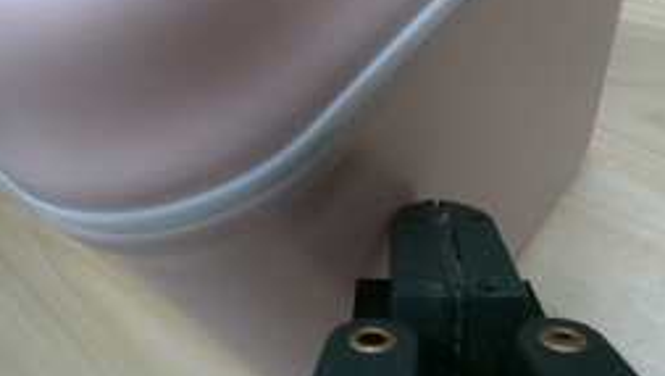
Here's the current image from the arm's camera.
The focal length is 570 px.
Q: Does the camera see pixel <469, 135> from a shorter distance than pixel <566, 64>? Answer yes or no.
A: yes
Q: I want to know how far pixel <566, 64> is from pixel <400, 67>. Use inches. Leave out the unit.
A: 3.5
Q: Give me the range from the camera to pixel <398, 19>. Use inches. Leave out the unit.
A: 3.2
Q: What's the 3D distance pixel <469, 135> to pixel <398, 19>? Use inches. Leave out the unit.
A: 1.4
